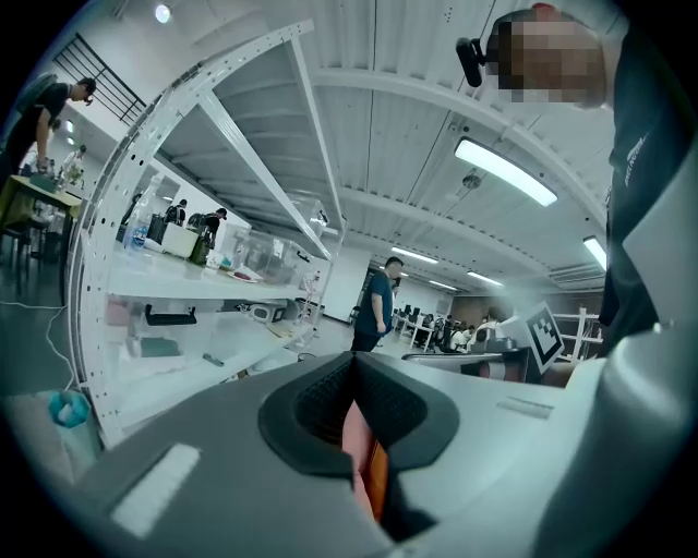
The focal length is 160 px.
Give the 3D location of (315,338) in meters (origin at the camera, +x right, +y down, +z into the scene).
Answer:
(-0.770, 1.351, 3.385)

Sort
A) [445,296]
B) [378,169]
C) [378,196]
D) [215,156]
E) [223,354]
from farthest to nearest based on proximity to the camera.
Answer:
[445,296]
[378,196]
[378,169]
[223,354]
[215,156]

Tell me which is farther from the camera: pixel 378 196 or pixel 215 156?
pixel 378 196

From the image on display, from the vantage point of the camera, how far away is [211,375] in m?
0.475

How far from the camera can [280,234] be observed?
1.248 m

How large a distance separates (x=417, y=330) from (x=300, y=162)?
545.6 centimetres

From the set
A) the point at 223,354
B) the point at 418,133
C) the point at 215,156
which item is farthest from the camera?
the point at 418,133

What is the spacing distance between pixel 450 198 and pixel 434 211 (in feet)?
1.662

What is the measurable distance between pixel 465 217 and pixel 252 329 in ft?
11.194

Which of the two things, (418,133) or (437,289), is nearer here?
(418,133)

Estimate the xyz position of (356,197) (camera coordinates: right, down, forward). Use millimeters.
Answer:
(85, -1472, 2940)

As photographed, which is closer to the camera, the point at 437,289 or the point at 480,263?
the point at 480,263

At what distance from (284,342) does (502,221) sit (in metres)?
3.492

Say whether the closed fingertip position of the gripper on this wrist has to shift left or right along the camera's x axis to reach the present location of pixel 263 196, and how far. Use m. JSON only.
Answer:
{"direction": "left", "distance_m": 0.423}

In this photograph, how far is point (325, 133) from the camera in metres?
1.729

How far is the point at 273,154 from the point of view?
943 mm

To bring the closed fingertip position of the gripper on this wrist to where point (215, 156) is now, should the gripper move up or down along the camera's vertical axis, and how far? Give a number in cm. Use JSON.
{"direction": "up", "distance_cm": 48.6}

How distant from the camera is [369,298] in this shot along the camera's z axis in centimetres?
205.3

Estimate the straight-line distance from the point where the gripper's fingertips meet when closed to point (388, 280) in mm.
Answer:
1968

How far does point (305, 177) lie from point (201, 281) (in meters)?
1.087

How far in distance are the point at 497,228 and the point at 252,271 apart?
3.621 m

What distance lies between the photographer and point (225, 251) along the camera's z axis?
0.961 m

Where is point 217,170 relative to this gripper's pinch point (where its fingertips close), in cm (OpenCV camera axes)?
(-58.4, -50.8, 41.3)

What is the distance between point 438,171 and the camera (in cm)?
182.6

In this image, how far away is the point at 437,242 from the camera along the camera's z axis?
3782 mm

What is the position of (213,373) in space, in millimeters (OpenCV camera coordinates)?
(-558, 395, 493)

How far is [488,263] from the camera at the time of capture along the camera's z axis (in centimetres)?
370.3
